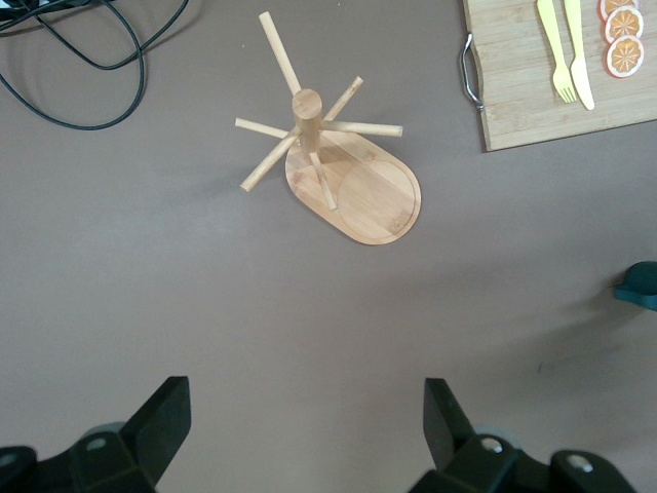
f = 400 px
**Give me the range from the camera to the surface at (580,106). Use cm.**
about 60.0cm

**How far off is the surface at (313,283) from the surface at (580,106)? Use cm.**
about 49.0cm

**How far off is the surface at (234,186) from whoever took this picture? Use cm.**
about 60.6cm

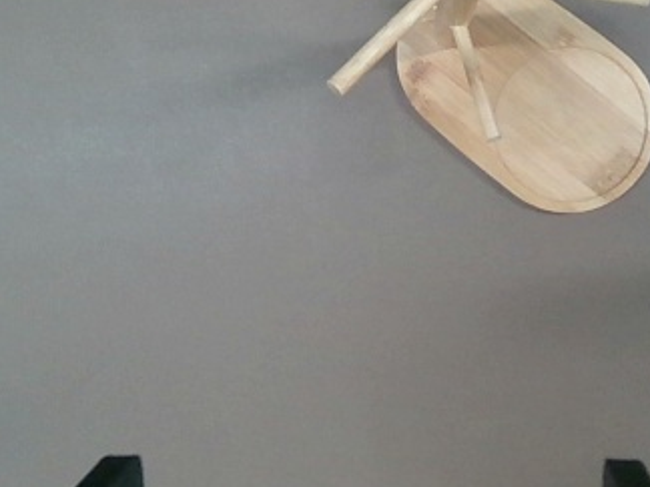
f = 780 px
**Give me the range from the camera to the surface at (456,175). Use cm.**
about 60.5cm

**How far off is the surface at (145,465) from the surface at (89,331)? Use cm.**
about 11.9cm

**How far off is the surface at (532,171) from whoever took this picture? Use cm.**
about 58.7cm

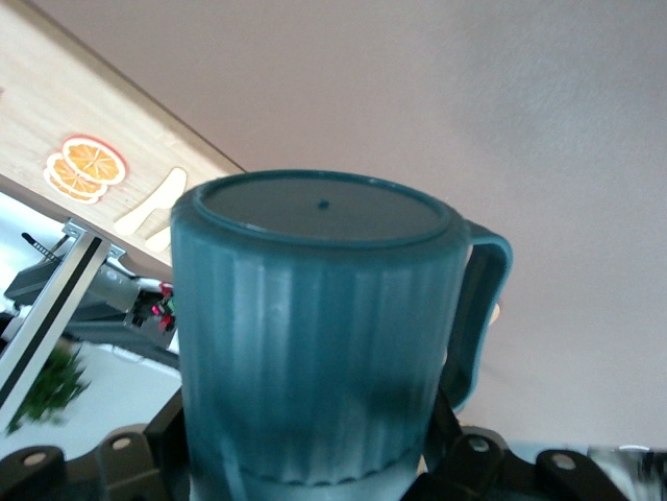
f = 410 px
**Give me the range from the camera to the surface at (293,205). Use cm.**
about 10.5cm

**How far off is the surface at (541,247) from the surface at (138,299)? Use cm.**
about 64.6cm

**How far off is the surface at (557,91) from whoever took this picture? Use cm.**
about 26.4cm

